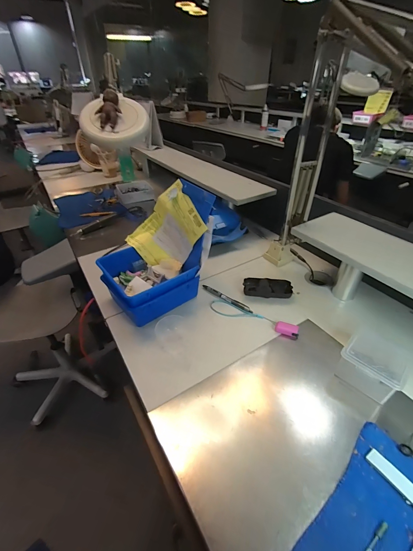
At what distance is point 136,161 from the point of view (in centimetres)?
153.4

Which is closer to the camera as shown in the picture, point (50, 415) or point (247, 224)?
point (247, 224)

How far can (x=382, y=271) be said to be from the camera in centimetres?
71.8

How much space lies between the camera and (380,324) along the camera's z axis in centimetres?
57.0

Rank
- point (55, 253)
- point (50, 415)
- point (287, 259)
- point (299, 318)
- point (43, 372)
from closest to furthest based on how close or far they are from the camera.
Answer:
point (299, 318), point (287, 259), point (55, 253), point (50, 415), point (43, 372)

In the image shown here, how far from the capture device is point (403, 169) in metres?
1.486

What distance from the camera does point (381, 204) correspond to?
1591 millimetres

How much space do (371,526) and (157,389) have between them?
321 millimetres

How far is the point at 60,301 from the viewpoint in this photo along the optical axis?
1.055 meters

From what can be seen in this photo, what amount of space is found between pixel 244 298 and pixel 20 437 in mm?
1292

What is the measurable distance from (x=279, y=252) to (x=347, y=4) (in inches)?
18.53

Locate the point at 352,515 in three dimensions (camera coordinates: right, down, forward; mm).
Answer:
(172, 283, 313)

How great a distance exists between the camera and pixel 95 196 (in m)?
1.172

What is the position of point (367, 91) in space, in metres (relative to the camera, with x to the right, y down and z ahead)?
(0.957, -1.097, 1.578)

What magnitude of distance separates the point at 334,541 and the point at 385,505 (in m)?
0.079

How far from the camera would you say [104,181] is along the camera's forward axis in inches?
56.82

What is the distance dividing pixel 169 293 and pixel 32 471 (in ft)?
4.031

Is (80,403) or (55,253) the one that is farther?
(80,403)

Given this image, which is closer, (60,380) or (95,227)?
(95,227)

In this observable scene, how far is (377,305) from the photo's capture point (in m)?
0.613

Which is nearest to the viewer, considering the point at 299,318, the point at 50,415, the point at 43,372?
the point at 299,318

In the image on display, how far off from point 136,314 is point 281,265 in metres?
0.411

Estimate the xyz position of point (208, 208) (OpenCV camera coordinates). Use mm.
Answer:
(4, -134, 532)
